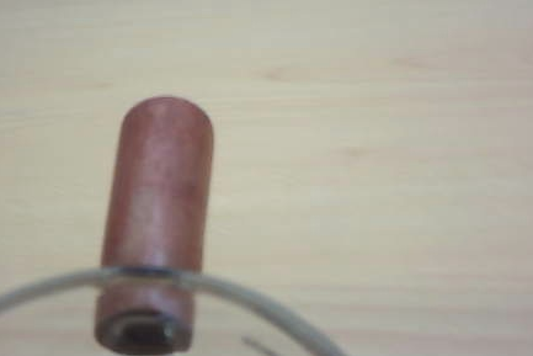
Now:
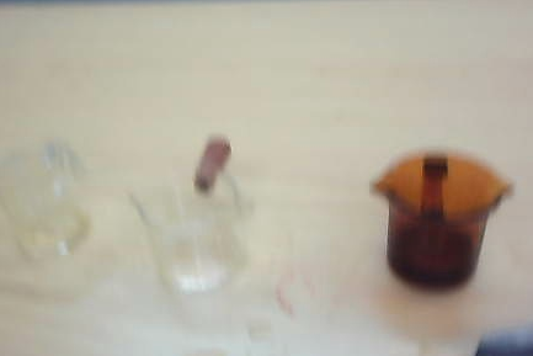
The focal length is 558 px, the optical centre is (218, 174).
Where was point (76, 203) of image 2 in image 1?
out of view
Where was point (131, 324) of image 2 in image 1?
out of view
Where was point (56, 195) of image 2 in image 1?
out of view
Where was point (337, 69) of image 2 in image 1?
[300, 83]
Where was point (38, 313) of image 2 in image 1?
out of view
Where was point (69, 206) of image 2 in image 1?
out of view
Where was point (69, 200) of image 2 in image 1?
out of view
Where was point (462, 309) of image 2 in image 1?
out of view
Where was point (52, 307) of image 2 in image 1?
out of view
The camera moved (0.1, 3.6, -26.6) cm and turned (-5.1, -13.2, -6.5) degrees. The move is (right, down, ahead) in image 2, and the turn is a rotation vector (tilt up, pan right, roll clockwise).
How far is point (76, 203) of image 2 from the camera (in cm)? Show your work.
In image 1: out of view, so can't triangulate
Estimated depth ≈ 42.6 cm
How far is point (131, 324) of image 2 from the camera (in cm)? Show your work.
In image 1: out of view, so can't triangulate
Estimated depth ≈ 32.7 cm
